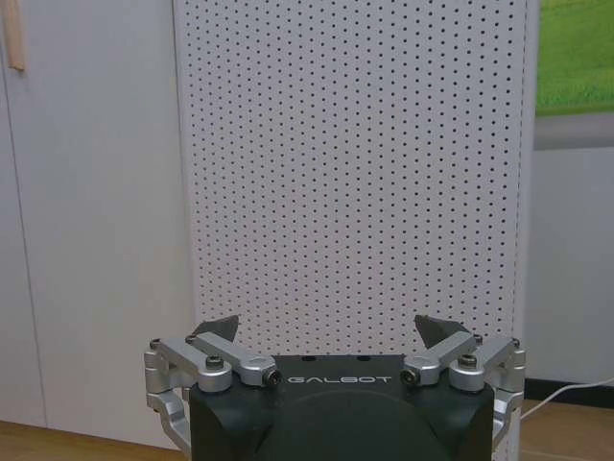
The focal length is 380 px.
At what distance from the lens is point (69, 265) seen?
2.569 ft

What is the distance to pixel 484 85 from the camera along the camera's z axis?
0.52m

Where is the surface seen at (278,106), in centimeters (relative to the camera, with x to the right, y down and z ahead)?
(-5.0, -20.7, 59.4)

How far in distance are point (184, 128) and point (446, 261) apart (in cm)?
48.1

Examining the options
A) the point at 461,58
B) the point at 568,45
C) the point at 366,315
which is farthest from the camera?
the point at 568,45

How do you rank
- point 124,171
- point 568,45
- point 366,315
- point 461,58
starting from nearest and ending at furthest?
point 461,58, point 366,315, point 124,171, point 568,45

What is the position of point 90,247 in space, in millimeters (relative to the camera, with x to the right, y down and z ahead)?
(-447, 20, 763)

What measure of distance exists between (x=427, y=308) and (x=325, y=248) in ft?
0.60

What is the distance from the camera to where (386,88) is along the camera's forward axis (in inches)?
21.66

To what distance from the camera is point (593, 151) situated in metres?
0.94

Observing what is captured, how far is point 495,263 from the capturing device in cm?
54.6

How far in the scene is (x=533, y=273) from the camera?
1.00 meters

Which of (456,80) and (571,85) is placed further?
(571,85)

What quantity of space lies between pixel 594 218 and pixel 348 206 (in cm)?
76.1

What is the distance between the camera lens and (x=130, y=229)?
73.2 cm

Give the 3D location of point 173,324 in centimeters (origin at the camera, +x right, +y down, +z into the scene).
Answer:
(-26.8, 17.0, 73.6)

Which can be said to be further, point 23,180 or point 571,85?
point 571,85

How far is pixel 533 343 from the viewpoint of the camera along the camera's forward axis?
3.407ft

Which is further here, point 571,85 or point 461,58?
point 571,85

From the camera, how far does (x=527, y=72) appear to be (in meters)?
0.51

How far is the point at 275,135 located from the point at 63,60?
47.4 cm

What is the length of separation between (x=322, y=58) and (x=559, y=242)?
81.1 centimetres

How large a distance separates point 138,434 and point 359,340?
1.795 ft
